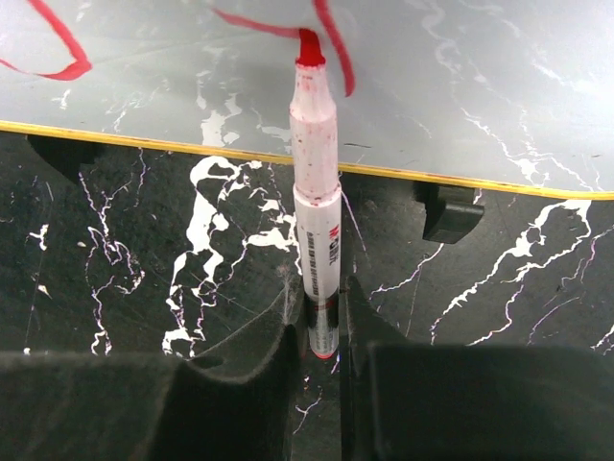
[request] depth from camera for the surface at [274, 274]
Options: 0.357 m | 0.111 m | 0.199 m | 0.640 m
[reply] 0.199 m
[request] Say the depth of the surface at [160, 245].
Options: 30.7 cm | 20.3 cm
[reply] 20.3 cm
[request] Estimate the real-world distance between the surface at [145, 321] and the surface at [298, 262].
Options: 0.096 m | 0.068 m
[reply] 0.096 m
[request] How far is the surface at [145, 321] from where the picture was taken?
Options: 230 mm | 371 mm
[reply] 230 mm
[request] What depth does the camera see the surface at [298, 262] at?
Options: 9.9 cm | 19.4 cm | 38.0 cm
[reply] 19.4 cm
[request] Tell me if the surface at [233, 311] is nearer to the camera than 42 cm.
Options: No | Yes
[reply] Yes
